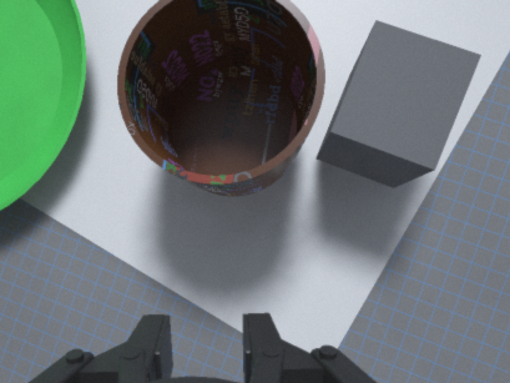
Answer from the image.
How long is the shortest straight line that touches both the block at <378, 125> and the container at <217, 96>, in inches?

0.4

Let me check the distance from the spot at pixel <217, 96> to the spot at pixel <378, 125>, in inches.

4.6

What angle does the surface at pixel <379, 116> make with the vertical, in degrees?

90

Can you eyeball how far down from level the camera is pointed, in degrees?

83

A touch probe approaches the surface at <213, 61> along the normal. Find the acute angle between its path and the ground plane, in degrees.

3

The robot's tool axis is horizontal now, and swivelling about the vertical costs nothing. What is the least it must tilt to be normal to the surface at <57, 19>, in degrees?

58

